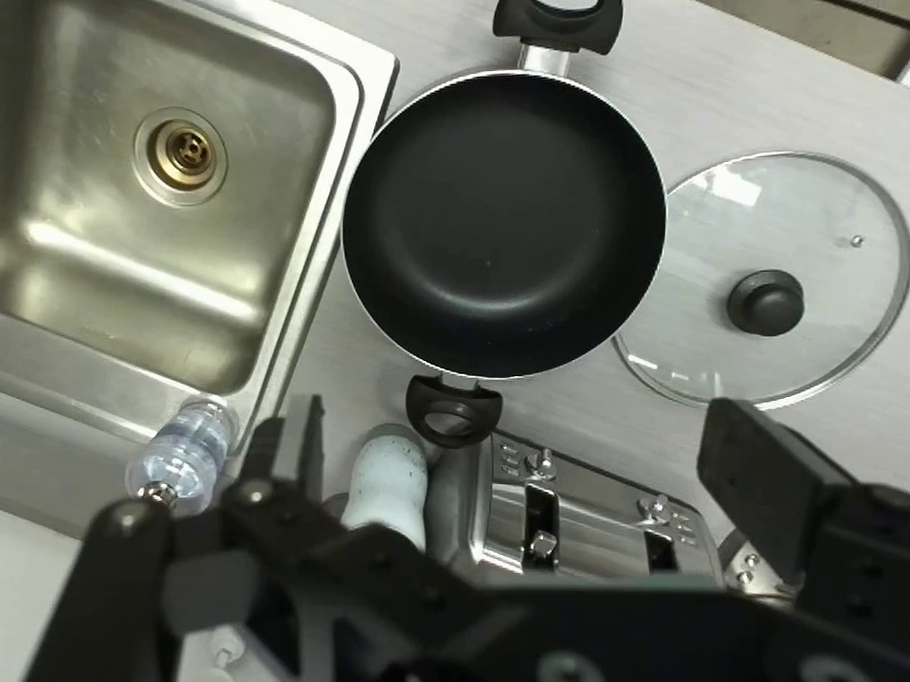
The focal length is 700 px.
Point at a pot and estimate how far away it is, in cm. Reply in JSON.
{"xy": [500, 228], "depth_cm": 64.5}
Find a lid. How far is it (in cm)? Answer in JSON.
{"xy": [822, 312], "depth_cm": 63.4}
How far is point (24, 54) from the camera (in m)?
0.790
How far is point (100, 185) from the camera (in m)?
0.886
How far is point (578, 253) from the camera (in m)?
0.641
